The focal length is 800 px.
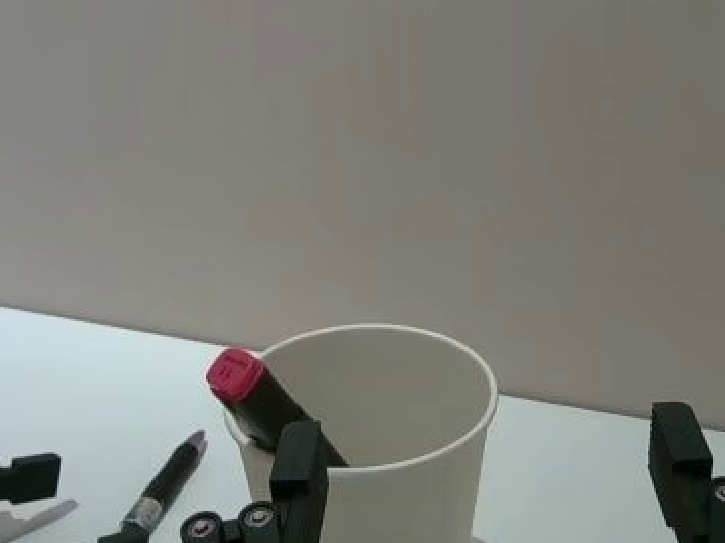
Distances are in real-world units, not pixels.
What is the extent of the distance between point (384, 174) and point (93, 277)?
22.7 cm

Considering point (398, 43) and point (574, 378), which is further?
point (574, 378)

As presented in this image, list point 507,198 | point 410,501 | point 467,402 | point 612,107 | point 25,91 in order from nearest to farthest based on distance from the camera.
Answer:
point 410,501 < point 467,402 < point 612,107 < point 507,198 < point 25,91

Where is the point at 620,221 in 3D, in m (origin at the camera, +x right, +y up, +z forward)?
(0.130, 0.025, 0.388)

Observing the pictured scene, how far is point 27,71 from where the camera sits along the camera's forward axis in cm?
49.7

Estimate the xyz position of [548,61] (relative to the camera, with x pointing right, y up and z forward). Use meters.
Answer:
(0.089, 0.101, 0.369)

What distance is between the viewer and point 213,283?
511 mm

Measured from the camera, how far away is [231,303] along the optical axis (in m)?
0.512

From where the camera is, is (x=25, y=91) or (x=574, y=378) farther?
(x=25, y=91)

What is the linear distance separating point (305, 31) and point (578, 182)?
0.530ft

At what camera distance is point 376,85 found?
0.410 m

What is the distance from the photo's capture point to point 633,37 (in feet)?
1.141

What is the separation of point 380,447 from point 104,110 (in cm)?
28.6

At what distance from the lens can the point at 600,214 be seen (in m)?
0.391

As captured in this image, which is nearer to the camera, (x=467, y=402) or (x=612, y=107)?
(x=467, y=402)

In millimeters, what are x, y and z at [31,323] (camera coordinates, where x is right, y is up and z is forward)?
(-214, -33, 555)

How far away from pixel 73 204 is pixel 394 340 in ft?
1.002

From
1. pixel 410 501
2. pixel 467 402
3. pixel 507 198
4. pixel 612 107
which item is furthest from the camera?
pixel 507 198

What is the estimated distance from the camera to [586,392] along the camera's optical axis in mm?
439

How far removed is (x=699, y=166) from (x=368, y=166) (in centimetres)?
17.3

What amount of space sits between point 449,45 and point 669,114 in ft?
0.368

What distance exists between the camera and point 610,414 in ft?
1.425

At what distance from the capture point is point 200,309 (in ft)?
1.718
